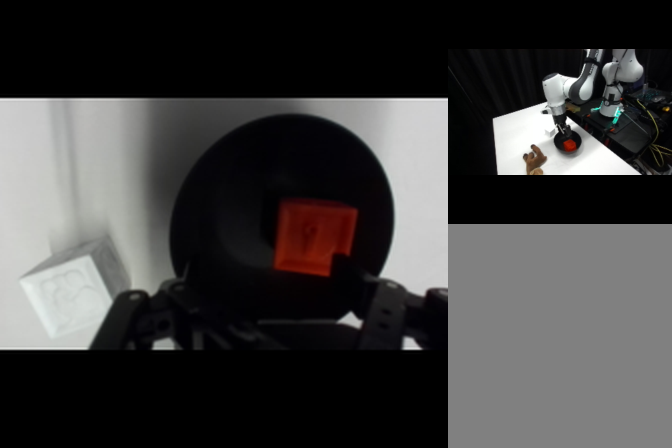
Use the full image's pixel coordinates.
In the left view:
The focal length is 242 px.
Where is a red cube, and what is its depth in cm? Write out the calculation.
Position in the image: (314, 237)
Endpoints: (276, 232), (353, 242)
Span in pixels = √((353 − 276)² + (242 − 232)²) = 78 px
Actual span ≈ 6.2 cm
Depth = focal length × actual span / span in pixels = 242 × 6.2 / 78 = 19.2 cm
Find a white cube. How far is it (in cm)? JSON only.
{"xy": [74, 289], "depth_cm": 18.0}
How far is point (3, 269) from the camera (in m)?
0.21
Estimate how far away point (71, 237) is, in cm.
21.8
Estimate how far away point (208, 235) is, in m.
0.22
